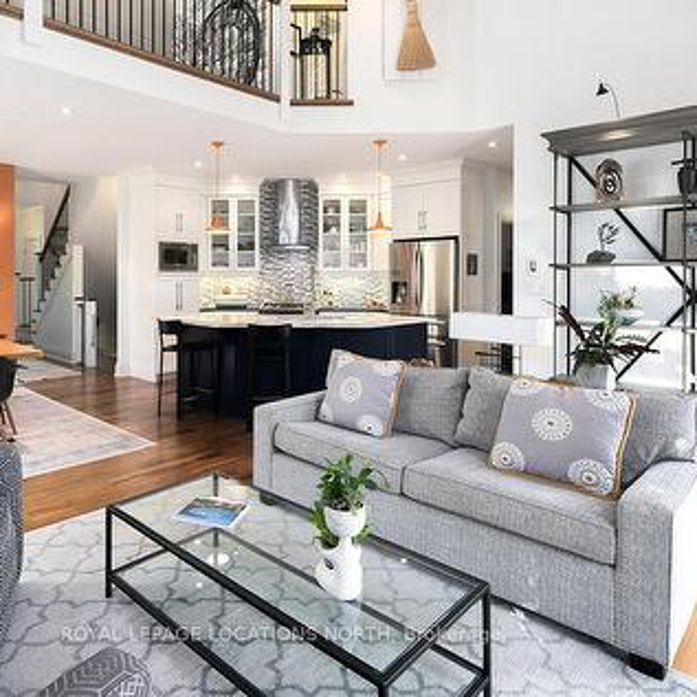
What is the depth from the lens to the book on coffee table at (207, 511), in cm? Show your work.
Opposite edges: (182, 507), (241, 518)
Actual size across the line of sight ~ 23.7 cm
Size in the image = sqrt((241 - 182)**2 + (518 - 507)**2) = 60 px
Focal length ~ 570 px
Depth = focal length * actual size / size in the image = 570 * 23.7 / 60 = 225.2 cm
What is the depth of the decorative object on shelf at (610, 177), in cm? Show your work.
Opposite edges: (608, 158), (608, 200)
Actual size across the line of sight ~ 33.8 cm
Size in the image = 200 - 158 = 42 px
Depth = focal length * actual size / size in the image = 570 * 33.8 / 42 = 458.7 cm
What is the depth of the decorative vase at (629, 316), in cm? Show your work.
Opposite edges: (615, 317), (643, 314)
Actual size across the line of sight ~ 20.9 cm
Size in the image = sqrt((643 - 615)**2 + (317 - 314)**2) = 28 px
Depth = focal length * actual size / size in the image = 570 * 20.9 / 28 = 425.5 cm
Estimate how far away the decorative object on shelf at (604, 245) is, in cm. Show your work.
Opposite edges: (612, 222), (594, 264)
Actual size across the line of sight ~ 38.2 cm
Size in the image = sqrt((612 - 594)**2 + (264 - 222)**2) = 46 px
Depth = focal length * actual size / size in the image = 570 * 38.2 / 46 = 473.3 cm
